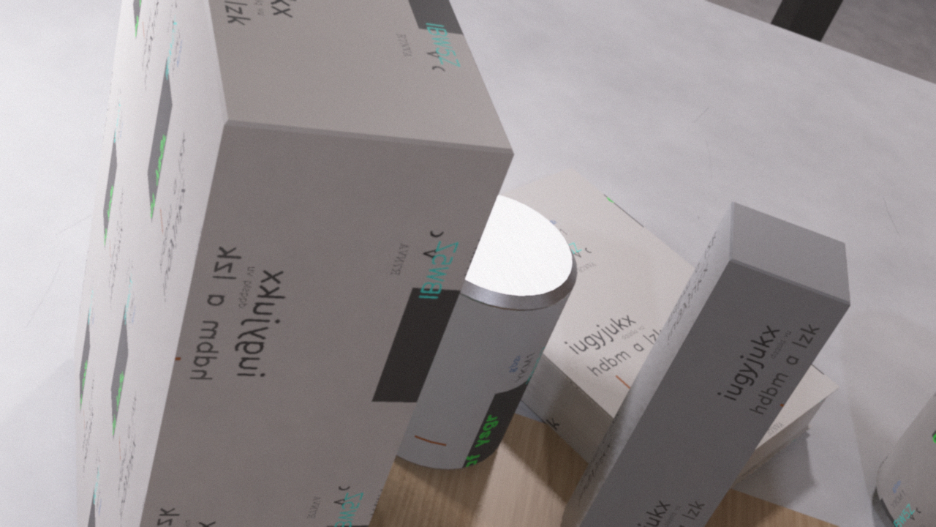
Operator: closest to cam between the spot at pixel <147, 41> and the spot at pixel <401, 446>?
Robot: spot at pixel <147, 41>
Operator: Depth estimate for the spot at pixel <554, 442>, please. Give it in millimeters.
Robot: 605
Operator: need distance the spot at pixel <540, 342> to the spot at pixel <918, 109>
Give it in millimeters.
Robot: 616
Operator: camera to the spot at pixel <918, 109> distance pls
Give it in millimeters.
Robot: 1021
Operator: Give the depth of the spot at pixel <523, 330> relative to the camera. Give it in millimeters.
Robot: 514
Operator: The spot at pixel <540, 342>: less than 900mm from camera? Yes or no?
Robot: yes
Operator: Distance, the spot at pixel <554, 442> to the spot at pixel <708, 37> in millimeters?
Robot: 505
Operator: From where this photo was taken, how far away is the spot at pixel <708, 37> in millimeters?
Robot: 1005
